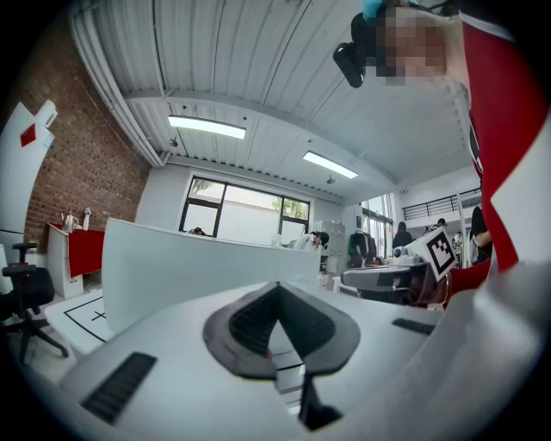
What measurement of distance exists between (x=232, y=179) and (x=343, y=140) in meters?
2.676

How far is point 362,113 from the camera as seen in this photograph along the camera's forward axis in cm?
132.5

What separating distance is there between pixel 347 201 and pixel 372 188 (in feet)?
3.447

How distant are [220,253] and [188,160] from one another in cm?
358.9

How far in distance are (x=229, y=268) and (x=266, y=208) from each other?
3453 mm

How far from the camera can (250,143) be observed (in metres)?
2.291

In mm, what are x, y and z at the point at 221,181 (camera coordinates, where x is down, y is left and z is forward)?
(-1037, 1481, 3267)

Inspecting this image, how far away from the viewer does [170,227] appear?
2.444 m

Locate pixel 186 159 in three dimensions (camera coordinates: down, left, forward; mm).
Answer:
(-1497, 2249, 2686)

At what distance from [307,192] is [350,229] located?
2225 millimetres

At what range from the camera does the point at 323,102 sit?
1.326m

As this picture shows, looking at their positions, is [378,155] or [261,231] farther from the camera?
[261,231]

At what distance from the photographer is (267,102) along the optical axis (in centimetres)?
144.1

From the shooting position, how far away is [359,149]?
2.026 metres

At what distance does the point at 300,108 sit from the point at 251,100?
696 millimetres

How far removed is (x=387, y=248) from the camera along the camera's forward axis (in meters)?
5.199

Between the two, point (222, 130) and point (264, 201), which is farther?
point (264, 201)

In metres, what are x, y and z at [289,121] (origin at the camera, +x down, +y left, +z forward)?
(-1.385, -0.182, 1.578)

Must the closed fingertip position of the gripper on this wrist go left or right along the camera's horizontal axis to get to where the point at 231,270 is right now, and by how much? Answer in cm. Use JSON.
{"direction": "left", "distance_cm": 8.9}

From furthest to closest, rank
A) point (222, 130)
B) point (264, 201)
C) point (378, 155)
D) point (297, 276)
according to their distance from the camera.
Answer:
1. point (264, 201)
2. point (378, 155)
3. point (222, 130)
4. point (297, 276)

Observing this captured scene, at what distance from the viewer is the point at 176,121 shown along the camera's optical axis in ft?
4.255

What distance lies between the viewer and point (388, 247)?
17.189 feet

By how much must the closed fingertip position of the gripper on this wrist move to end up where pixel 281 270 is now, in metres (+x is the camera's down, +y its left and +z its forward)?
(0.047, -0.002, 0.135)

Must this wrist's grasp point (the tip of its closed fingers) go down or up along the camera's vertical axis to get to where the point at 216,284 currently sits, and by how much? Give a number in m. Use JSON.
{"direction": "down", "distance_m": 0.060}

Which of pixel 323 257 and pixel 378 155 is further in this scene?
pixel 323 257

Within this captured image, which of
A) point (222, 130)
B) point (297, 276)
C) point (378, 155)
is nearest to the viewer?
point (297, 276)

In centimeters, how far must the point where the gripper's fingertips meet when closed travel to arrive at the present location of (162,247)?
21.6
